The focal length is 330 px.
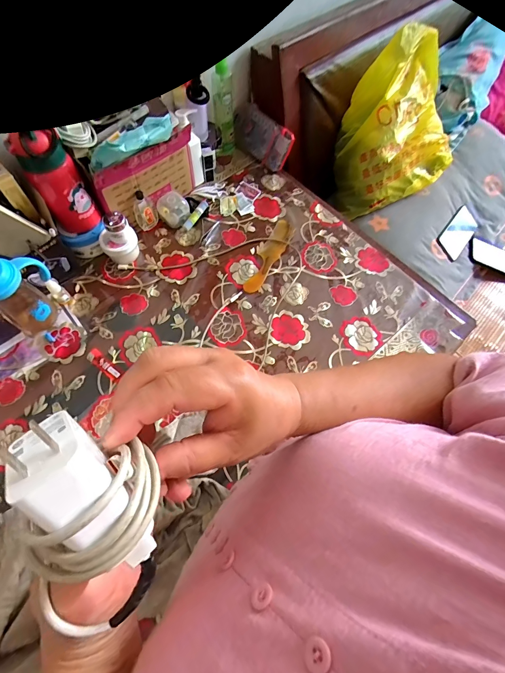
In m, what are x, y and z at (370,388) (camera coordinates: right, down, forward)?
(0.095, 0.042, 0.262)

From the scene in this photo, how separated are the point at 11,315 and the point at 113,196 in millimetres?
275

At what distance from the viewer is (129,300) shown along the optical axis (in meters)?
0.62

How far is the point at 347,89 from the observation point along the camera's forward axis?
0.74 m

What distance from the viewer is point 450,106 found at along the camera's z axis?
851 mm

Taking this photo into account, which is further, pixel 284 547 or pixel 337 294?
pixel 337 294

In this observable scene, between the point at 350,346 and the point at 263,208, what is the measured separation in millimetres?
365

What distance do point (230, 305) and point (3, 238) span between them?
0.37 meters

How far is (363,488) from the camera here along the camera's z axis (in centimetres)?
18.8

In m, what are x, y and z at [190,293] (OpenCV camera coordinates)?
(-0.120, -0.084, 0.631)

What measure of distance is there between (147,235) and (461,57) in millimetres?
972

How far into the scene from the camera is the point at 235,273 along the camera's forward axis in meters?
0.65

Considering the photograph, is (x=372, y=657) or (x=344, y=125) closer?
(x=372, y=657)

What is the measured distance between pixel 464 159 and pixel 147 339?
1016mm

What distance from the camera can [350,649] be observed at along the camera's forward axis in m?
0.14

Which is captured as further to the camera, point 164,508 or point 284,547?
point 164,508

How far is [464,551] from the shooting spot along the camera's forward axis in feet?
0.47

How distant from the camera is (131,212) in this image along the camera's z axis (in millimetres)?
640

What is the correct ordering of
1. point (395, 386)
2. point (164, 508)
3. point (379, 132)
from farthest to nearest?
point (379, 132) > point (164, 508) > point (395, 386)

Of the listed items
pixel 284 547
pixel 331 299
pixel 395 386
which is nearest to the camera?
pixel 284 547

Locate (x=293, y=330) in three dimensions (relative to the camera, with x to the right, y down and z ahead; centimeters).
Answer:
(7.6, -1.2, 60.6)

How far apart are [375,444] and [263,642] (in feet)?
0.39

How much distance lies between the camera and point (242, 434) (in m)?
0.19
